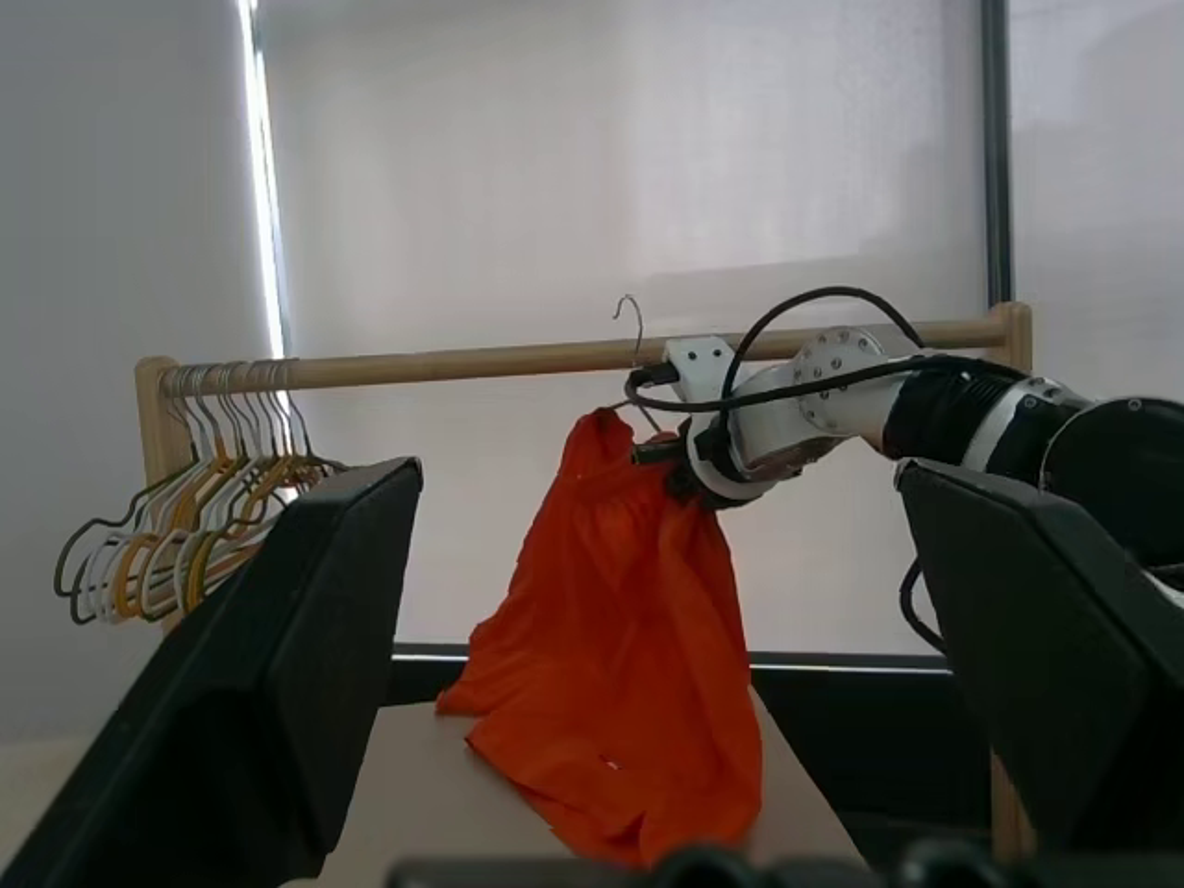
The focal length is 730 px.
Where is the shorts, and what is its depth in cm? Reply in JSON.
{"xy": [620, 694], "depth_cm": 57.8}
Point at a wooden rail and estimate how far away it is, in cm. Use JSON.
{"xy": [465, 361], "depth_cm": 72.2}
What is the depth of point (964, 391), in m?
0.341
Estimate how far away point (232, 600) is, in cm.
6.7
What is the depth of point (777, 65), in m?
1.029
